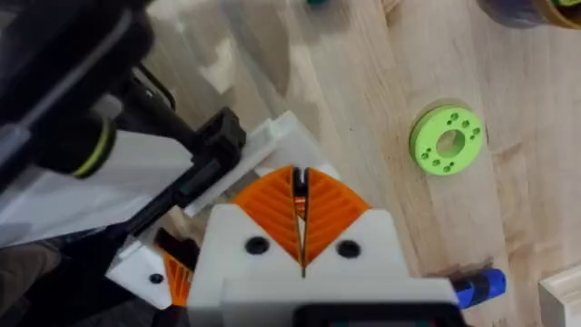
- How much jaw opening does the lime-green disc @ (x=450, y=122) require?
- 86 mm
